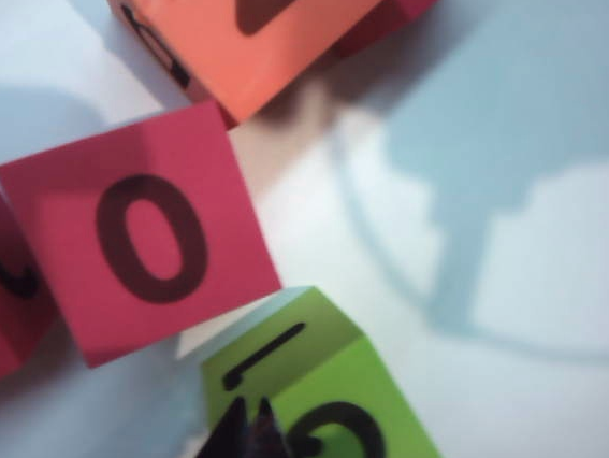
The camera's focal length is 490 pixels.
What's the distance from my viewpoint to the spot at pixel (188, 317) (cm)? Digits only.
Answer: 12
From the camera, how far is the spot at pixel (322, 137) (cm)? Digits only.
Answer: 17
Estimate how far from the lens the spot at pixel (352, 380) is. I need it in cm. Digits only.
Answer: 13
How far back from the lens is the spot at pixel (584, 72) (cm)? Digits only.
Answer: 20
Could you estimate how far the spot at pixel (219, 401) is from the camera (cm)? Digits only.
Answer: 14
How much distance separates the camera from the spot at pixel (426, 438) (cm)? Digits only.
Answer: 14
